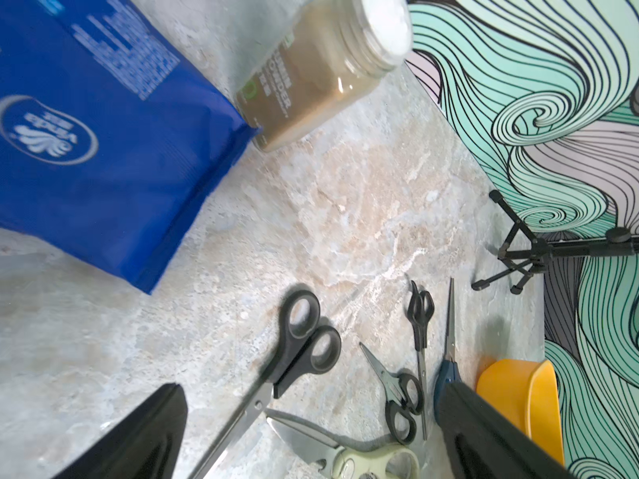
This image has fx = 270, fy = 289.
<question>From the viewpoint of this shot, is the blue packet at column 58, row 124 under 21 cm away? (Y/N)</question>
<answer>Y.</answer>
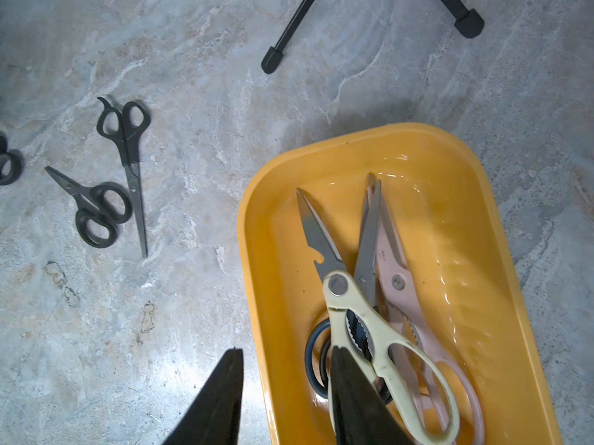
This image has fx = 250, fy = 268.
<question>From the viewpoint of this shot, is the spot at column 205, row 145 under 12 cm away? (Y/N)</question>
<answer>N.</answer>
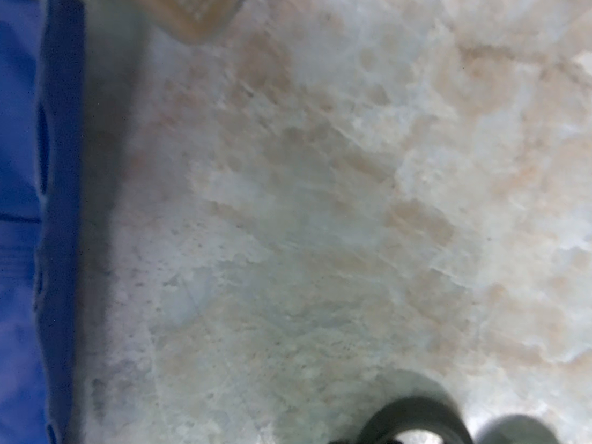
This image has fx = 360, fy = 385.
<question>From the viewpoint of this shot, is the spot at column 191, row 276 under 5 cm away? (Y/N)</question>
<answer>N.</answer>
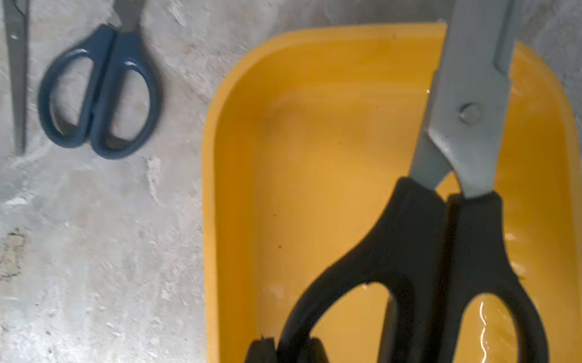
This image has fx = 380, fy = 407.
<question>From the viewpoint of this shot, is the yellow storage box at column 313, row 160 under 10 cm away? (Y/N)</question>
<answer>N.</answer>
